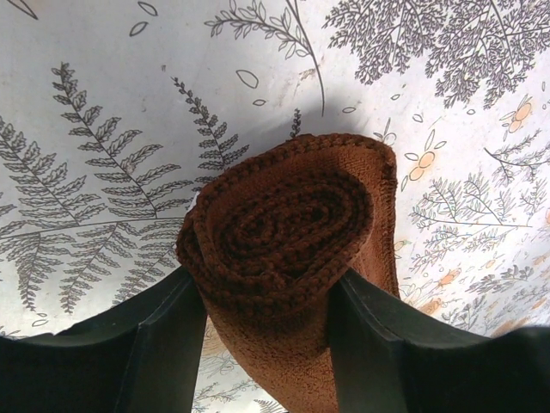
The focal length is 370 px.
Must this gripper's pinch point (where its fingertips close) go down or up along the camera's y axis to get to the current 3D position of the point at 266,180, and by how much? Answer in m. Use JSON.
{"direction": "up", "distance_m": 0.030}

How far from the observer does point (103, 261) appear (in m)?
0.131

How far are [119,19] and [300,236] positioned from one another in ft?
0.267

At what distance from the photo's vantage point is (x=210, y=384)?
217mm

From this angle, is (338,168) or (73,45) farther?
(338,168)

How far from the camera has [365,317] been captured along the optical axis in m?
0.082

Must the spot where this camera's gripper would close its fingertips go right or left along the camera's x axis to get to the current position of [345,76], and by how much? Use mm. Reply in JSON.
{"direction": "right", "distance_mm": 28}

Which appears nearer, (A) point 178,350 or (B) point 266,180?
(A) point 178,350

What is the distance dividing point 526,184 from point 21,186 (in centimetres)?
27.2

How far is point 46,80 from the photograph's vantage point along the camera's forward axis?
0.299 feet

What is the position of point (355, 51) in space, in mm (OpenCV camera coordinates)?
(27, -52, 125)

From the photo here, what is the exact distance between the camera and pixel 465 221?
0.233 m

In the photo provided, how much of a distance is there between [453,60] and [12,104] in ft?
0.494

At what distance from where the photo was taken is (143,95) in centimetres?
10.4

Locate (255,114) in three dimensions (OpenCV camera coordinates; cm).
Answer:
(-0.6, -3.0, 12.3)

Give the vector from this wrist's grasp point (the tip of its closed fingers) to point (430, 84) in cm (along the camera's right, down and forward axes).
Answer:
(6.6, -7.0, 0.0)

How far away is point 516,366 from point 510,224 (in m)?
0.273

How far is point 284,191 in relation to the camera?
0.135 meters

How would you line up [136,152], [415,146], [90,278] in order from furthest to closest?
[415,146] → [90,278] → [136,152]

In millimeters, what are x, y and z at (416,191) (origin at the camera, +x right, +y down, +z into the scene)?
(73, -8, 190)

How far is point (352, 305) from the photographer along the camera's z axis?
0.302 feet

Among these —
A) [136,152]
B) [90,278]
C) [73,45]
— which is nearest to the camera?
[73,45]

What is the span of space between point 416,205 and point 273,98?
0.113m

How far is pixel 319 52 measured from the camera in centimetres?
11.9

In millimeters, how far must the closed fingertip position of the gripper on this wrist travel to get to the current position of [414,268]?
135

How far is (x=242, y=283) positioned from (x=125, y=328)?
0.043m

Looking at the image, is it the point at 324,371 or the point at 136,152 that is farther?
the point at 324,371
